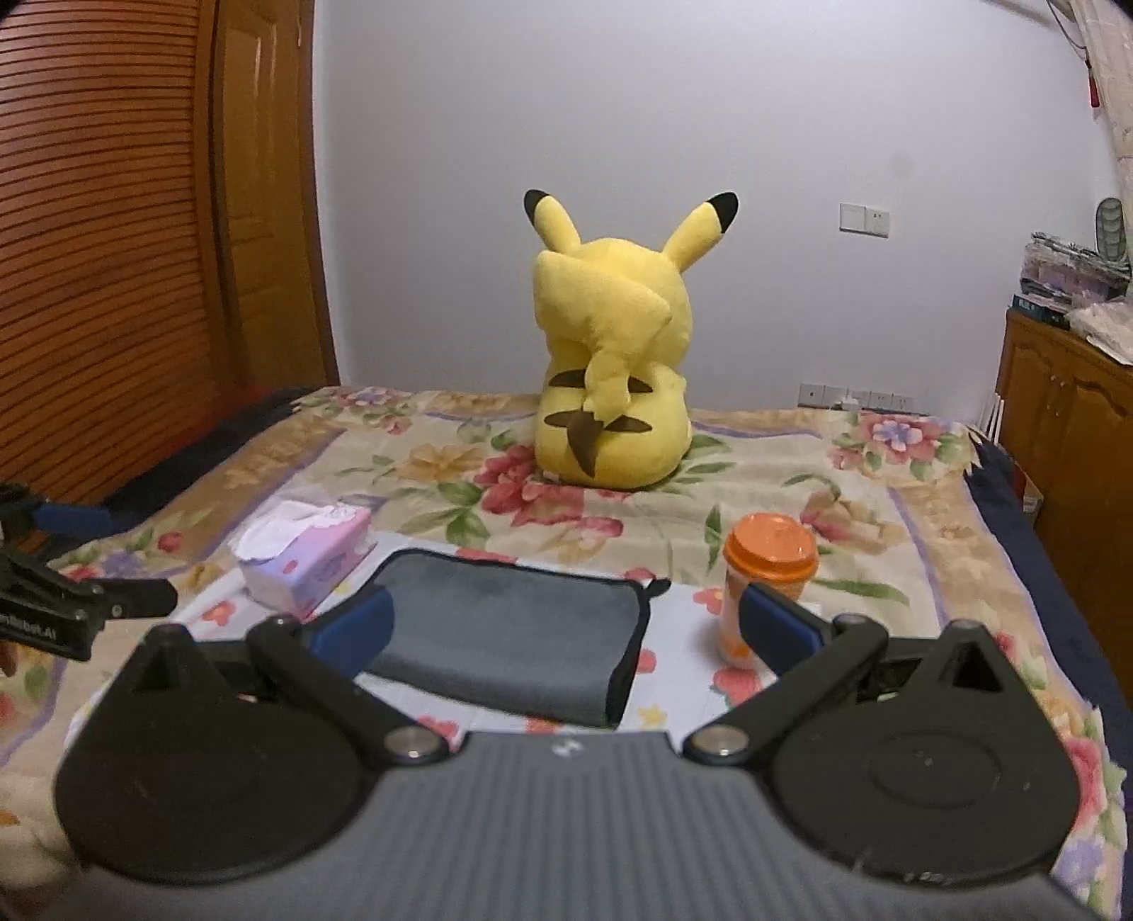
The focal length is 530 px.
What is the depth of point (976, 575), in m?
0.533
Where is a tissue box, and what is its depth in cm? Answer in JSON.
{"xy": [289, 583], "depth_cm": 47.3}
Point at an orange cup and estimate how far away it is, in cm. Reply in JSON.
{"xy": [769, 548], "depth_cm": 39.0}
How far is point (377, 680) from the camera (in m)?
0.431
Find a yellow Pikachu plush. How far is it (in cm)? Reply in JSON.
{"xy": [611, 302], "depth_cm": 65.2}
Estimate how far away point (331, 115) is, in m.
1.544
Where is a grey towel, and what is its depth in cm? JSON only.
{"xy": [489, 635], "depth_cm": 47.3}
